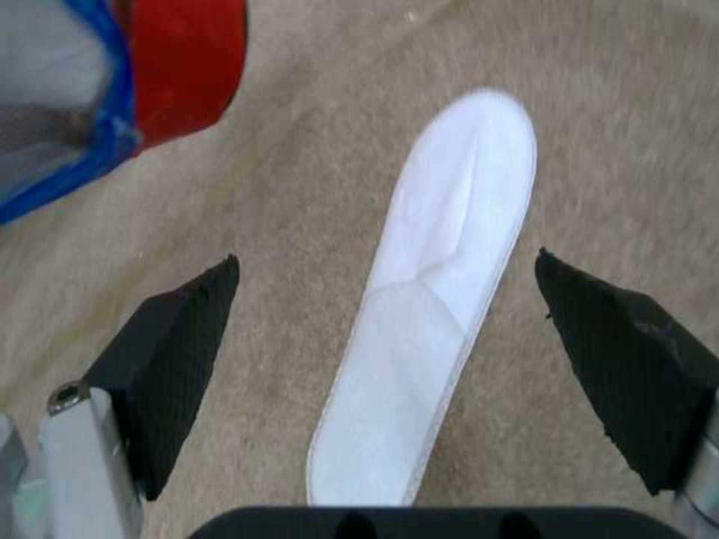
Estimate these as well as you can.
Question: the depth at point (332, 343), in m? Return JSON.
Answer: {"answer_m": 0.278}

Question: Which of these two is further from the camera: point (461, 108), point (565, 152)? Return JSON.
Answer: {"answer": "point (461, 108)"}

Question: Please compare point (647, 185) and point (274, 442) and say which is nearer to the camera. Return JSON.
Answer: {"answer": "point (647, 185)"}

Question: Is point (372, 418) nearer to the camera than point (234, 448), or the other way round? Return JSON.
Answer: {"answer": "point (372, 418)"}

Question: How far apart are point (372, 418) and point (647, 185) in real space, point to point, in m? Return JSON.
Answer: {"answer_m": 0.188}

